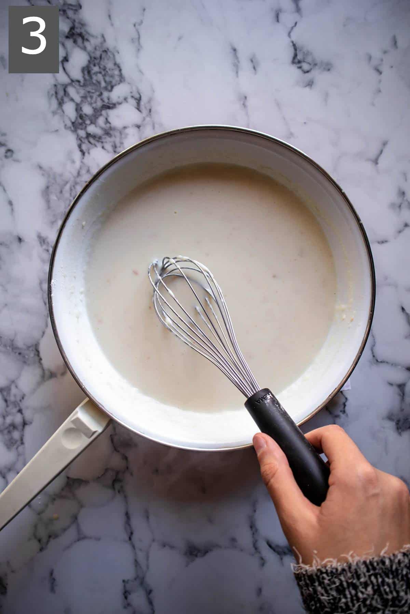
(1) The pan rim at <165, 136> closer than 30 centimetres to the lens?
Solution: No.
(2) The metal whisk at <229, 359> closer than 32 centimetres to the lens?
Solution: No.
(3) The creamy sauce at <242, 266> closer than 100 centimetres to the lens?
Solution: Yes.
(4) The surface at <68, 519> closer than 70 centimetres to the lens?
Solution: Yes.
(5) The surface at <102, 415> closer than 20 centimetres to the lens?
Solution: No.
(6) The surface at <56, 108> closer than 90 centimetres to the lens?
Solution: Yes.
